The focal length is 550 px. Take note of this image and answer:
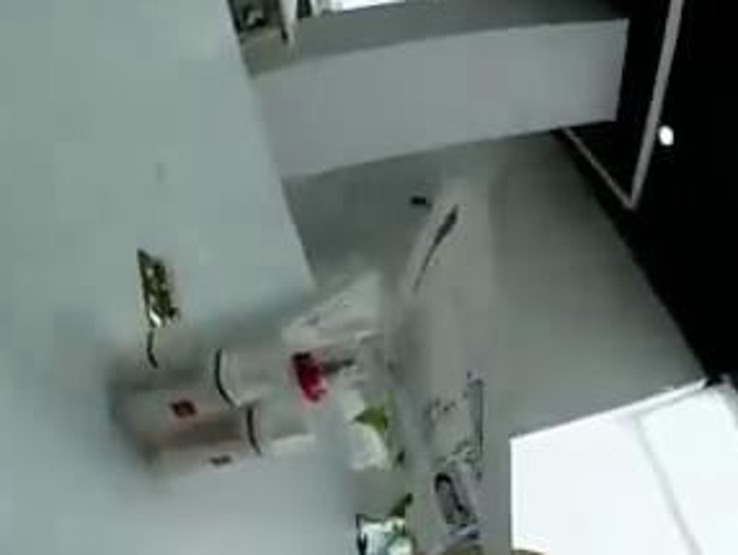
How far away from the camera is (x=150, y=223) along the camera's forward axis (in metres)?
0.445

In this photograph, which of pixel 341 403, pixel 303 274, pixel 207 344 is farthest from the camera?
pixel 341 403

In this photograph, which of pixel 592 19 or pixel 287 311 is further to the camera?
pixel 592 19

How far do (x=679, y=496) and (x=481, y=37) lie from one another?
8.550 feet

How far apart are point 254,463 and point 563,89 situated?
2.932 metres

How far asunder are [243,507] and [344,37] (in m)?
2.718

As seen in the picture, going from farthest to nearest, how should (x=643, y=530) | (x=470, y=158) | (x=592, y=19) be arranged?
1. (x=470, y=158)
2. (x=592, y=19)
3. (x=643, y=530)

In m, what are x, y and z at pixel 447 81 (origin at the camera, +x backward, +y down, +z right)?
(-2.782, -1.056, 0.389)

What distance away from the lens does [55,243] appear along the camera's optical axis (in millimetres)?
286

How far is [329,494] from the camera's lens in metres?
0.882

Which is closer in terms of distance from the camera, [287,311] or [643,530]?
[287,311]

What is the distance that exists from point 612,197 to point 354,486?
10.208ft

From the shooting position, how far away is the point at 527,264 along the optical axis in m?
3.247

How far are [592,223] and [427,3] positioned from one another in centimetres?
179.1

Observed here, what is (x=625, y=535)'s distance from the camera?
87.04 inches

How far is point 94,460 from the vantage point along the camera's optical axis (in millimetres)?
270

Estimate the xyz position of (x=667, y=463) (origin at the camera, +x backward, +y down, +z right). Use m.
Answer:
(-2.387, 0.972, 1.503)

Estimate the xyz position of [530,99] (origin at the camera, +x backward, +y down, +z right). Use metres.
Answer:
(-2.907, -1.031, 0.887)

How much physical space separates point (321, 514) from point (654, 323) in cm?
274.9

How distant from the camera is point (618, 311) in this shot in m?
2.977

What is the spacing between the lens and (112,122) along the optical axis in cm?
38.8

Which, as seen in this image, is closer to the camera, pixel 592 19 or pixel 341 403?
pixel 341 403

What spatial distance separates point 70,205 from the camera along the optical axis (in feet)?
1.020
